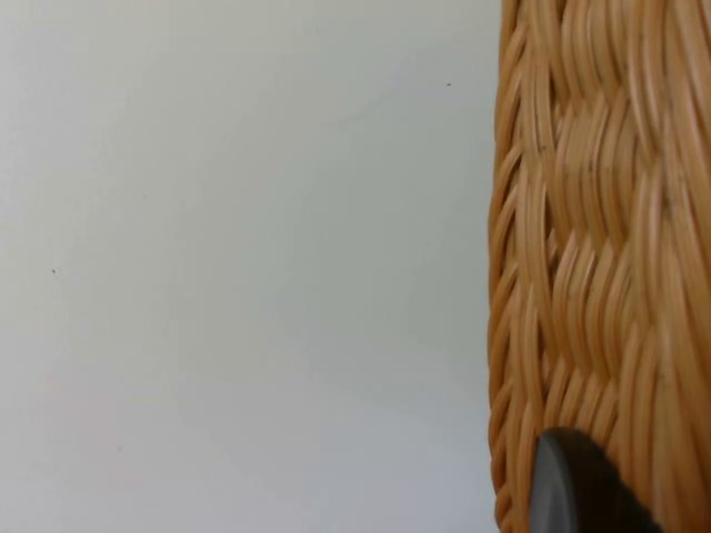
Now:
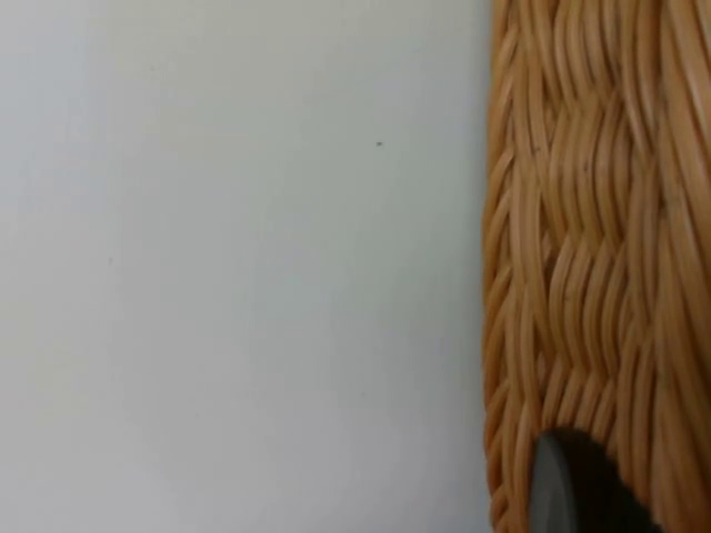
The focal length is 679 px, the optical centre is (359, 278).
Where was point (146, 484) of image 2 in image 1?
[296, 278]
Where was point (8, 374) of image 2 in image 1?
[227, 196]
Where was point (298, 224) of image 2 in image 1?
[397, 132]
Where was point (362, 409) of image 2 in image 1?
[434, 259]
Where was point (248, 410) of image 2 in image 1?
[359, 245]
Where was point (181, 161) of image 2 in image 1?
[329, 86]
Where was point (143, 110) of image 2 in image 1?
[310, 54]
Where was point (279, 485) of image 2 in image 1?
[376, 298]
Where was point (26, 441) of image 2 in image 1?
[233, 237]
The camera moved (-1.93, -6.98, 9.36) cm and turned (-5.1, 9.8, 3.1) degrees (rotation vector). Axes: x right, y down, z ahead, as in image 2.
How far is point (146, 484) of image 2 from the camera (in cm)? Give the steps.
Same point in image 1: (296, 278)
Lens distortion: small
Without the rotation = (296, 278) rotated by (5.1, -9.8, -3.1) degrees = (174, 223)
Shift in y = 223 - 484 = -261 px
Pixels from centre = 223 - 278 = -55 px
Depth = (focal length * move down - pixels from centre * move ahead) / shift = (679 * (-6.98) - (-55) * 9.36) / (-261) = (-4739.42 - (-514.8)) / (-261) = -4224.62 / (-261) = 16.2 cm
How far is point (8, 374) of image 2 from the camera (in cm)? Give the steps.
Same point in image 1: (227, 196)
Lens distortion: small
Without the rotation = (227, 196) rotated by (5.1, -9.8, -3.1) degrees = (92, 139)
Shift in y = 139 - 374 = -235 px
Pixels from centre = 139 - 278 = -139 px
Depth = (focal length * move down - pixels from centre * move ahead) / shift = (679 * (-6.98) - (-139) * 9.36) / (-235) = (-4739.42 - (-1301.04)) / (-235) = -3438.38 / (-235) = 14.6 cm
